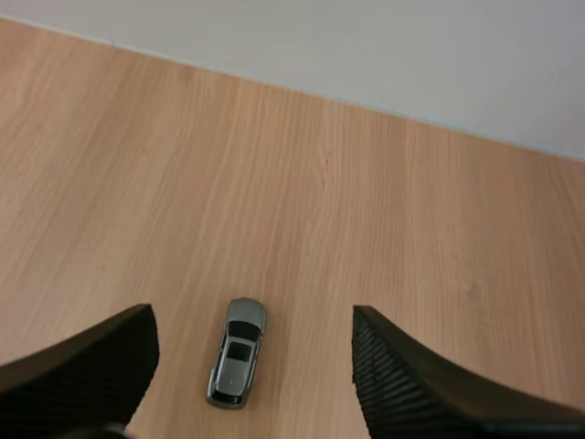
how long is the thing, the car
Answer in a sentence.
It's 6.6 cm long.

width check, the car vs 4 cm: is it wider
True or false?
false

